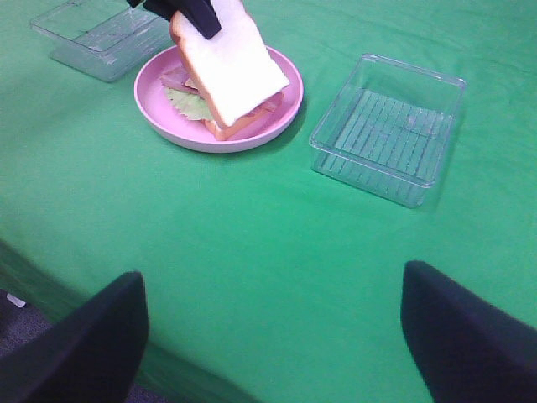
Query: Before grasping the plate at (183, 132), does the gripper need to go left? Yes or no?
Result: Yes.
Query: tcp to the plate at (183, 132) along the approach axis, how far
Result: 0.38 meters.
